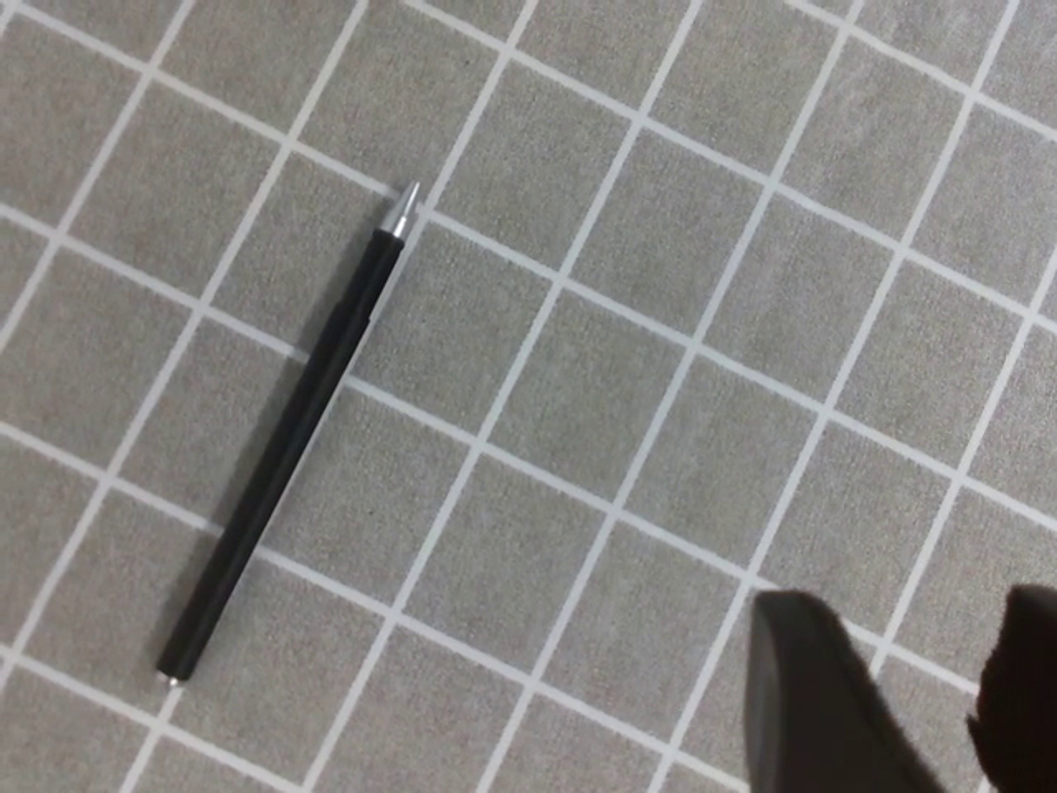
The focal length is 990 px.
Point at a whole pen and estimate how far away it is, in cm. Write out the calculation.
Pixel: (289, 430)
Edges: (169, 681), (415, 185)
Apparent size = sqrt((415 - 169)^2 + (681 - 185)^2) = 554 px
True size ≈ 14.2 cm
Distance from the camera = focal length * true size / apparent size = 990 * 14.2 / 554 = 25.4 cm
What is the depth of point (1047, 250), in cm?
27.4
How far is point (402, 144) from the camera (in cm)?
27.0
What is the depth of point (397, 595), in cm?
25.7
